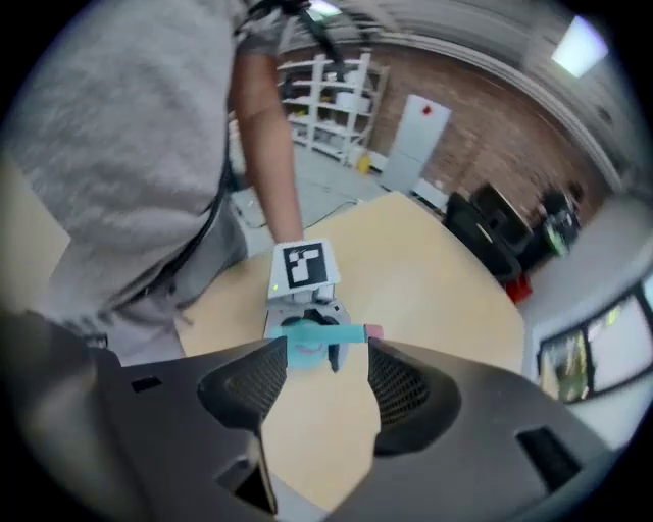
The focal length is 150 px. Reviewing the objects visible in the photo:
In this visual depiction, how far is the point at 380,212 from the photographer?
572mm

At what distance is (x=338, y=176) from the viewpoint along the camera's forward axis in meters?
2.076

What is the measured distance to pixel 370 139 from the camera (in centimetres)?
216.3

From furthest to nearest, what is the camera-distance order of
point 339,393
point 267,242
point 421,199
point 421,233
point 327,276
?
point 421,199 > point 267,242 > point 421,233 > point 339,393 > point 327,276

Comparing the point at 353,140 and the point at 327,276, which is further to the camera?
the point at 353,140

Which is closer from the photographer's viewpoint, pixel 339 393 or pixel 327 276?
pixel 327 276

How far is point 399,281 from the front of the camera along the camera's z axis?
0.419 metres

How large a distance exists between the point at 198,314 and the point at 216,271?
114 millimetres

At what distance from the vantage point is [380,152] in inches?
86.50

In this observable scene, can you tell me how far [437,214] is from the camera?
6.391 ft

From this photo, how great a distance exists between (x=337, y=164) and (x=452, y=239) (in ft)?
7.627

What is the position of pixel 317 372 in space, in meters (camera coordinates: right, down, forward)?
(-0.016, 0.221, 0.282)

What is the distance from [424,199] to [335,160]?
5.247 ft

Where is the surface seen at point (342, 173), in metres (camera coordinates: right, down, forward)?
(0.248, -1.366, 2.142)

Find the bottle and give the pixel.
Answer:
[305,343]

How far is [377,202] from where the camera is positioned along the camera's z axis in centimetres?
60.8

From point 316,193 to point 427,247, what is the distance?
5.211 feet

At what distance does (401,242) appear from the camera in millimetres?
504
